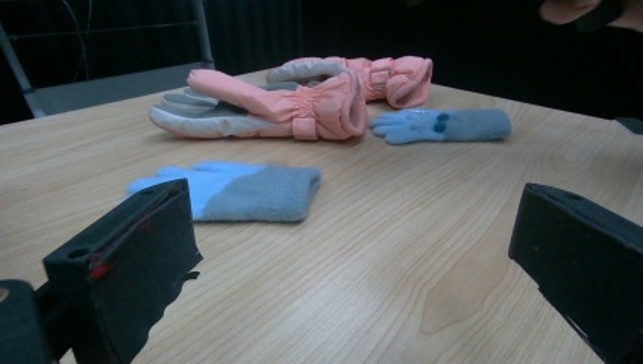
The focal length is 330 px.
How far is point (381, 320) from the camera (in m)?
0.150
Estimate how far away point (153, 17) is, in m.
1.467
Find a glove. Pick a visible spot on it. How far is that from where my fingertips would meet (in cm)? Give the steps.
Where the fingertips would meet: pixel (349, 204), depth: about 11.4 cm
Glove: pixel (410, 125), depth: about 33.1 cm
Ahead = object depth - fingertip depth = 33.1 - 11.4 = 21.7 cm
Right of the fingertips: about 7.9 cm
Down from the fingertips: about -6.5 cm
Distance = sqrt(ahead^2 + right^2 + down^2) = sqrt(21.7^2 + 7.9^2 + (-6.5)^2) = 24.0 cm
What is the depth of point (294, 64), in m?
0.401
